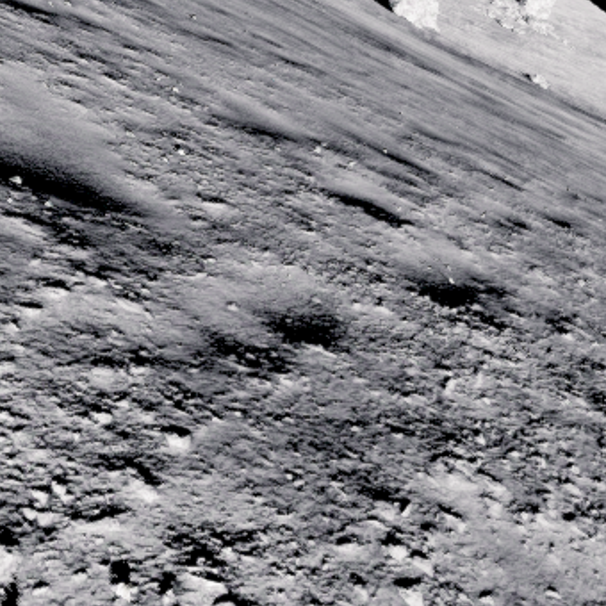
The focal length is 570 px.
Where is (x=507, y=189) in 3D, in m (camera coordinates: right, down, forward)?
(2.44, -1.33, 7.18)

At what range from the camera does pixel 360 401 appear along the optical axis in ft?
6.86

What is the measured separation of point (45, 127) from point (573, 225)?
613 centimetres

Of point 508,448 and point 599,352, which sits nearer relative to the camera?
point 508,448

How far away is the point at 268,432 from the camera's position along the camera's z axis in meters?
1.74

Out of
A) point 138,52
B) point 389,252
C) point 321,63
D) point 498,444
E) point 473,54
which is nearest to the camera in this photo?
point 498,444

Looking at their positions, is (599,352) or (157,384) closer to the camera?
(157,384)

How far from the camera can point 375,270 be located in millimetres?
3251

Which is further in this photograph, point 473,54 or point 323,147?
point 473,54

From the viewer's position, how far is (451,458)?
2027 millimetres

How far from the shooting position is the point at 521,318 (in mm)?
3594

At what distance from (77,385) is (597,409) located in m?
2.54

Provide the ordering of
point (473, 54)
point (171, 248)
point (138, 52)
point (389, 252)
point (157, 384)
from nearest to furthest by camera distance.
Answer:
point (157, 384) < point (171, 248) < point (389, 252) < point (138, 52) < point (473, 54)

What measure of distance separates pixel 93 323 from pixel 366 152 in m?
4.17

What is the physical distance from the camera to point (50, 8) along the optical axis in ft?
16.6

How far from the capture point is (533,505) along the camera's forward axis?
6.56 feet

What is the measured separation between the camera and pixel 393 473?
5.98 feet

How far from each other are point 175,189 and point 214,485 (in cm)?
194

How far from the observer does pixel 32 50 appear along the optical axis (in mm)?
3921

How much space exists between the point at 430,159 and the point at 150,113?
3697mm

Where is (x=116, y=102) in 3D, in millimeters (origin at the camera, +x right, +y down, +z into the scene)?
(-1219, -1283, 3778)

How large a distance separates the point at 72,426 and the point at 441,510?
114 cm

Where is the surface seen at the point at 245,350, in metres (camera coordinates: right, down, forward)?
(-0.22, 0.18, 2.06)
